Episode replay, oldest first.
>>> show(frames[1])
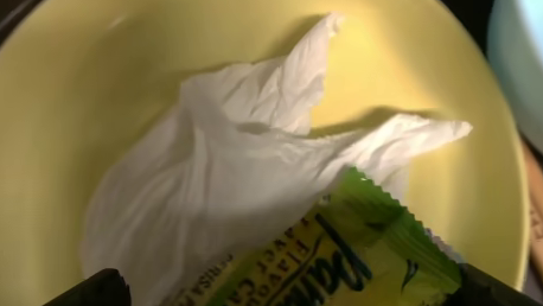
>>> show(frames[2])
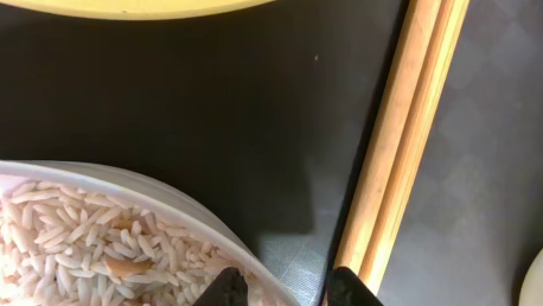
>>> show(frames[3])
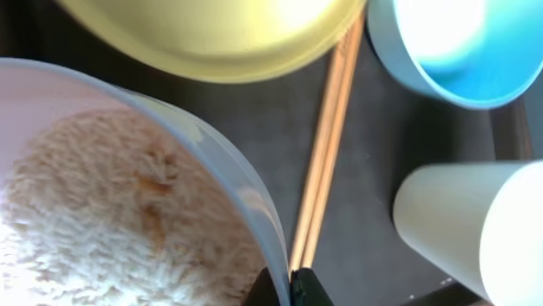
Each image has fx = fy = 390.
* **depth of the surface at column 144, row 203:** 12.5 cm
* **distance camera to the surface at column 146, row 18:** 20.0 cm
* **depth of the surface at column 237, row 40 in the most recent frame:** 21.5 cm
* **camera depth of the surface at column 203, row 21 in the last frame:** 20.9 cm
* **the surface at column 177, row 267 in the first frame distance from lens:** 12.3 cm
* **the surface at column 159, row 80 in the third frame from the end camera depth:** 15.4 cm
